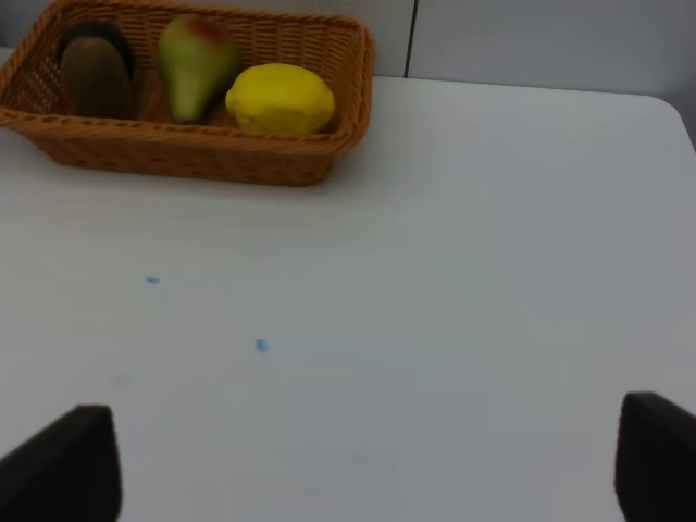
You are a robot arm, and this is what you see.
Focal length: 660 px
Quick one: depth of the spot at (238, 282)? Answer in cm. The depth is 48.3 cm.
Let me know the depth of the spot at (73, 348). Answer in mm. It's about 437 mm away.
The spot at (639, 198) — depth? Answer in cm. It's 57.4 cm away.
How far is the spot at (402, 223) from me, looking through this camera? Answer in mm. Approximately 535 mm.
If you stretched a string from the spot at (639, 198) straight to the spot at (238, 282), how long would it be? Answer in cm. roughly 34.9 cm
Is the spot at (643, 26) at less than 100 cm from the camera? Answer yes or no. yes
